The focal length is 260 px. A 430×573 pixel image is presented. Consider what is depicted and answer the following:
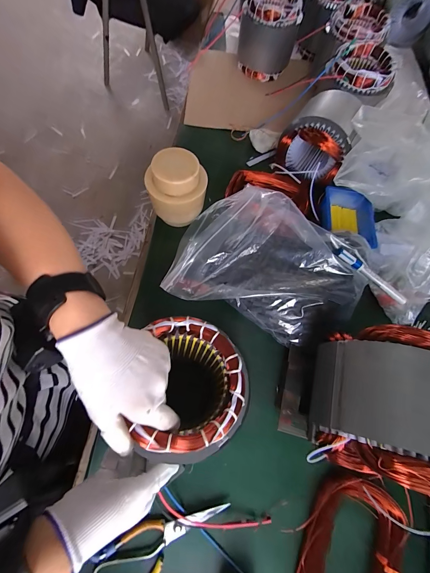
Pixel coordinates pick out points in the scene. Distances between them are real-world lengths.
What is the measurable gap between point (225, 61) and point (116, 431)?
1.04 metres

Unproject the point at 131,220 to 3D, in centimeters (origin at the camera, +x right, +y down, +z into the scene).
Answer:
(-49.2, -38.8, 155.8)

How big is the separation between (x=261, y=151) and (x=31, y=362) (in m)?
0.67

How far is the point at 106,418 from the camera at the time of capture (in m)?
0.23

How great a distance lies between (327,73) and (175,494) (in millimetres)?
902

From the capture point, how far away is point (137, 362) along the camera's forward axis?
0.24 metres

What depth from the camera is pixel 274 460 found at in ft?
1.33

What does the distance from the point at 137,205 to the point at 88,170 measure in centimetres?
48.1

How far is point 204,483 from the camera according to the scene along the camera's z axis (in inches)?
15.30

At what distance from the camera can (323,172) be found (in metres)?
0.59

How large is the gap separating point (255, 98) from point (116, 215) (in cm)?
107.4

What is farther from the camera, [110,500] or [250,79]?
[250,79]

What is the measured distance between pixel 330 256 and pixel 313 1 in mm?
878

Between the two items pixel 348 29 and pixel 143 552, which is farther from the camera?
pixel 348 29

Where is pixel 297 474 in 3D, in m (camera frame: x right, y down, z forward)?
(0.123, 0.278, 0.390)

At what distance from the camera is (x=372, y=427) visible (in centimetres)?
28.9

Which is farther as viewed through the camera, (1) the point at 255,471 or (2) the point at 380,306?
(2) the point at 380,306

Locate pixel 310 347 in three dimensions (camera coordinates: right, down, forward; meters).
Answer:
(0.162, 0.104, 0.449)

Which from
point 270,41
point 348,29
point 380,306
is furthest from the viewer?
point 270,41

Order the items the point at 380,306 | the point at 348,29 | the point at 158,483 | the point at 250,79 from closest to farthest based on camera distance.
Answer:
1. the point at 158,483
2. the point at 380,306
3. the point at 348,29
4. the point at 250,79

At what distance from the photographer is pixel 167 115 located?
6.961ft

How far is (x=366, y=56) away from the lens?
0.66m

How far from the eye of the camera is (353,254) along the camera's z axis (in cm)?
45.3
